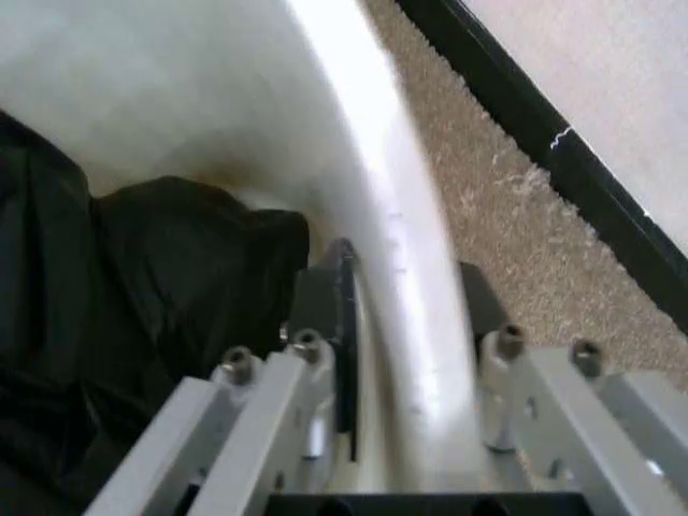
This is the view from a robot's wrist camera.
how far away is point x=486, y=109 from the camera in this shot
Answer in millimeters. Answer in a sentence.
The distance from the camera to point x=486, y=109 is 315 mm.
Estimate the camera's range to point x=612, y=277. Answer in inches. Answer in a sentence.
In camera coordinates, point x=612, y=277 has a depth of 12.0 in.
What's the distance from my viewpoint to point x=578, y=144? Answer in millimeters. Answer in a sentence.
From where the picture was taken, point x=578, y=144 is about 262 mm away.
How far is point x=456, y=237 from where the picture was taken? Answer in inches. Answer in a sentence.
In this image, the depth of point x=456, y=237 is roughly 12.6 in.
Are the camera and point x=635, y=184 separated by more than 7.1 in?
yes
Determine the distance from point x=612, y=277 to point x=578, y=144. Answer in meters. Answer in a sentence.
A string stretched from point x=612, y=277 to point x=578, y=144 would measure 0.106 m.
